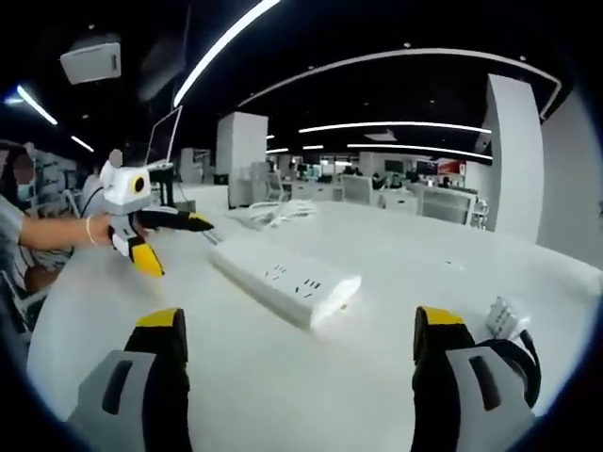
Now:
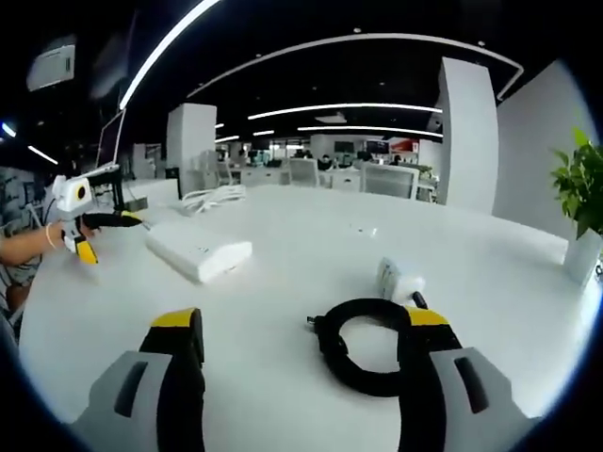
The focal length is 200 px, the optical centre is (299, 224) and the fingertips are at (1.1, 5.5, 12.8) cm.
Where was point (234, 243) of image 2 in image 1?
[345, 277]
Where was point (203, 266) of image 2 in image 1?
[319, 308]
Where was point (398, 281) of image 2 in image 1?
[517, 322]
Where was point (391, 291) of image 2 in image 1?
[509, 331]
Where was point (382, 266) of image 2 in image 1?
[497, 306]
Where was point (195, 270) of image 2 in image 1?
[305, 313]
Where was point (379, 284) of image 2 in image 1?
[493, 323]
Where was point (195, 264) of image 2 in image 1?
[306, 304]
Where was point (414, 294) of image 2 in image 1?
[522, 332]
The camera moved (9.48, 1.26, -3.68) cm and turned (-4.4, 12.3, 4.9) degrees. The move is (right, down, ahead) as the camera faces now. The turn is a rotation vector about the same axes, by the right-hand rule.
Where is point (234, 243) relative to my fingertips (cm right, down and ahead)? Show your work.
Same point in image 1: (345, 277)
Lens distortion: too large to triangulate
Estimated depth ≈ 24.7 cm
Right of the camera ≈ -8.5 cm
Down from the camera ≈ 2.4 cm
Offset = (right, down, depth) − fingertips = (-8.5, 2.4, 24.7) − (1.1, 5.5, 12.8) = (-9.6, -3.1, 11.9) cm
Is that point where the fingertips would close? no
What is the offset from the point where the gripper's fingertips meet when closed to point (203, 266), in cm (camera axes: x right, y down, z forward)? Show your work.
Same point in image 1: (319, 308)
Lens distortion: too large to triangulate
Estimated depth ≈ 20.6 cm
Right of the camera ≈ -10.9 cm
Down from the camera ≈ 4.7 cm
Offset = (right, down, depth) − fingertips = (-10.9, 4.7, 20.6) − (1.1, 5.5, 12.8) = (-12.0, -0.8, 7.8) cm
Is that point where the fingertips would close? no
